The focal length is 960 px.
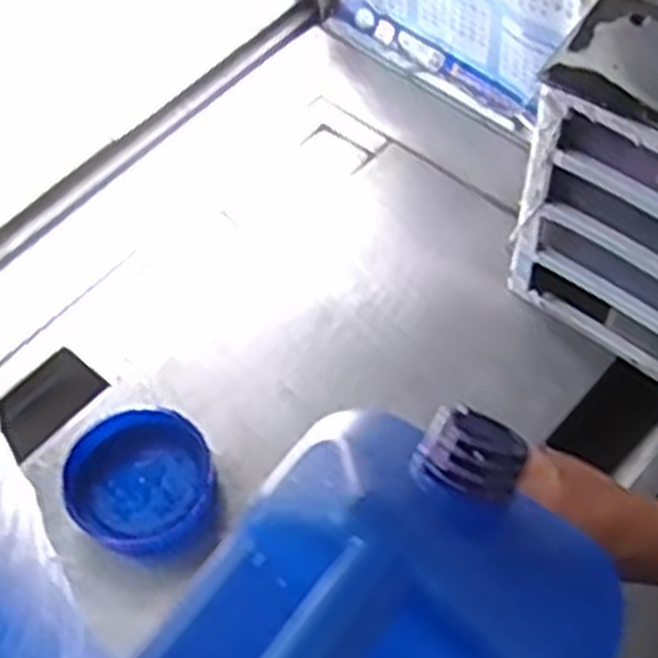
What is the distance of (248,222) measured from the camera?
96.1 centimetres

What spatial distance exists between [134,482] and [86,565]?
2.97 inches

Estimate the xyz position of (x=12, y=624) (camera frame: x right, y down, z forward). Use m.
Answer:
(-0.140, 0.132, 0.434)

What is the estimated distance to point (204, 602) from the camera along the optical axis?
39.8 centimetres

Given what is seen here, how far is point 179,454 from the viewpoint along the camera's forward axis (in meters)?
0.81

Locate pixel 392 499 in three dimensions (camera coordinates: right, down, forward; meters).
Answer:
(0.024, 0.063, 0.353)

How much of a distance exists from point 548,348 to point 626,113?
25.2 cm

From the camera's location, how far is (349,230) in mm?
942

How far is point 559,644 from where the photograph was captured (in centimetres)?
34.7

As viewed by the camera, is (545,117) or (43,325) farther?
(43,325)

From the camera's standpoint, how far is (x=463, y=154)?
0.97 m

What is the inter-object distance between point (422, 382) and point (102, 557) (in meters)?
0.30

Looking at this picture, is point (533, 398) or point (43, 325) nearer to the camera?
point (533, 398)

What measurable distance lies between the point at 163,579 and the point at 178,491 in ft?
0.23

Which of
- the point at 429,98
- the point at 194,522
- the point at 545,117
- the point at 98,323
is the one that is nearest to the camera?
the point at 545,117

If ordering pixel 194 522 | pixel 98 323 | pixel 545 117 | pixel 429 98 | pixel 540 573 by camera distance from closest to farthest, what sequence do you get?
pixel 540 573 < pixel 545 117 < pixel 194 522 < pixel 98 323 < pixel 429 98

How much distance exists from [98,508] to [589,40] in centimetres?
52.3

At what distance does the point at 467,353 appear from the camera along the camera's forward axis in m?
0.84

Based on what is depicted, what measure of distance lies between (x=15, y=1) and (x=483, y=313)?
0.67 meters

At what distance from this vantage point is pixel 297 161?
1.00m

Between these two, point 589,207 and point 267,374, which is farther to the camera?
point 267,374

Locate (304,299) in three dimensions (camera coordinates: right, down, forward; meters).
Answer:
(-0.021, -0.027, 0.903)

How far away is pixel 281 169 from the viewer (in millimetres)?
990
